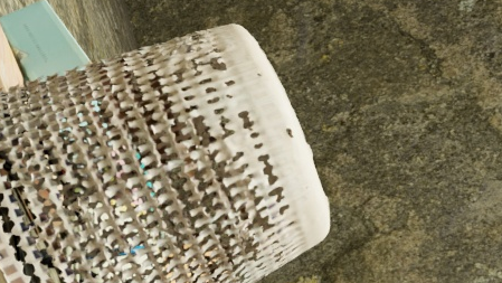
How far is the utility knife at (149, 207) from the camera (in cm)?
108.4
